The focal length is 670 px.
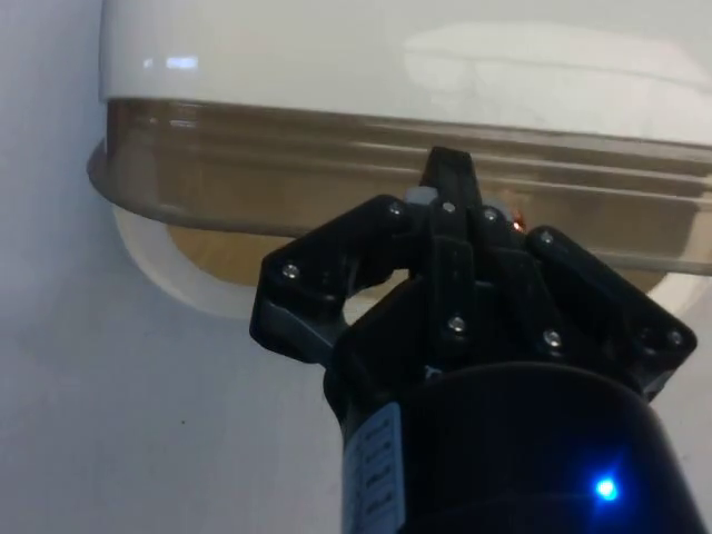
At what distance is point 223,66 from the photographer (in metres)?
0.256

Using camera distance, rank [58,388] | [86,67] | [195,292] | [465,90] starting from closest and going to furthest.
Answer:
[465,90] < [195,292] < [86,67] < [58,388]

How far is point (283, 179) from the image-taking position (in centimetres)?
27.1

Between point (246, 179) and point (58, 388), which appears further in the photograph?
point (58, 388)

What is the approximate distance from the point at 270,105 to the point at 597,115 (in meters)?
0.125

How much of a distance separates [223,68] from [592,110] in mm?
141

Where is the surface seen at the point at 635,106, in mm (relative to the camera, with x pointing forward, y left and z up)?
(261, -106, 66)

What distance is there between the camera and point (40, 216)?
0.511 metres

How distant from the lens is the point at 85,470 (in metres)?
0.566

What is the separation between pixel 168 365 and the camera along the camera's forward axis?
545 mm

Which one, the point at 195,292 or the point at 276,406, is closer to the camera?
the point at 195,292

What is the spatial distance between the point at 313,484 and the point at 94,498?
0.184 metres

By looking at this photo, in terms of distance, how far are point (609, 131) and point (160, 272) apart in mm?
248

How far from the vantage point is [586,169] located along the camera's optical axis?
0.891ft

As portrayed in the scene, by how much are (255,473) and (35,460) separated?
180 millimetres

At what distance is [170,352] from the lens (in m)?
0.542

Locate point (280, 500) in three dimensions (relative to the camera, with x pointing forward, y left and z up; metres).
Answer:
(0.579, 0.066, -0.188)

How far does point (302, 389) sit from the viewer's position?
553mm

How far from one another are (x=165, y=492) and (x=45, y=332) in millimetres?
166

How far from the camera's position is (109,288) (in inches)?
20.76

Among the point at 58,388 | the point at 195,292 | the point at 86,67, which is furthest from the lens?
the point at 58,388

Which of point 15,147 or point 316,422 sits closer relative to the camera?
point 15,147

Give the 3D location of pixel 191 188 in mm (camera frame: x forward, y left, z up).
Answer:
(272, 67, 36)
